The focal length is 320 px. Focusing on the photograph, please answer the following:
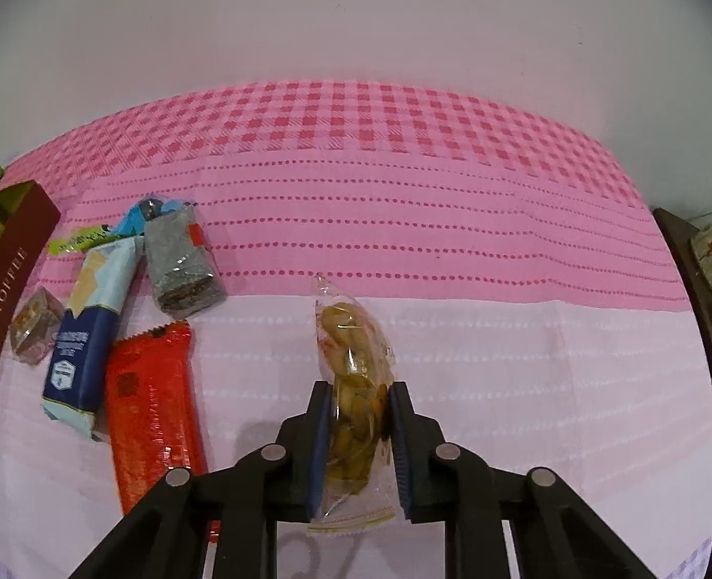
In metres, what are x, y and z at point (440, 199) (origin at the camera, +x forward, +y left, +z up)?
(0.213, -0.059, 0.064)

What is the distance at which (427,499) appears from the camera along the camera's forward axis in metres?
0.062

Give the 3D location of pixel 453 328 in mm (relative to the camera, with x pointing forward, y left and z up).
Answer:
(165, -53, -21)

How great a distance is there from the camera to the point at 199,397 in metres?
0.140

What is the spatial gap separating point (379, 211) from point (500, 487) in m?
0.174

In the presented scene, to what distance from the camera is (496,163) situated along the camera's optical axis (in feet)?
0.799

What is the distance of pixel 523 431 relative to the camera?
0.137 m

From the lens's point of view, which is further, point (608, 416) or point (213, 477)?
point (608, 416)

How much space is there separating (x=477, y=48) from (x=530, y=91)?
0.289ft

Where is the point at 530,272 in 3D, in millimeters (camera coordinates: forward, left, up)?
(187, -115, 12)

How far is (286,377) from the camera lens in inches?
5.83

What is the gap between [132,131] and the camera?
26.2cm

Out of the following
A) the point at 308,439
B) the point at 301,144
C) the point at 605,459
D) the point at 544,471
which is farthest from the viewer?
the point at 301,144

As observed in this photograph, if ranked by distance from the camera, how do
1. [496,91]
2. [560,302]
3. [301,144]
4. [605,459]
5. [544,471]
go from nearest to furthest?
[544,471] < [605,459] < [560,302] < [301,144] < [496,91]

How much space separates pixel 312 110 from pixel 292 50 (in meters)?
0.098

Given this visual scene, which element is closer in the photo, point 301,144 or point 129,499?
point 129,499

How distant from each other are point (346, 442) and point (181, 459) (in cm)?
8.1

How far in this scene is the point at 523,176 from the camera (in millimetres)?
239

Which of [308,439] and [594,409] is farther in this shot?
[594,409]

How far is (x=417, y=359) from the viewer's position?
156mm

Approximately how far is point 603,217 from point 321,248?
0.856ft

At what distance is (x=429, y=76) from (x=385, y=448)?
1.196 ft

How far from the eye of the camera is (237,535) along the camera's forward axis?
0.151 feet
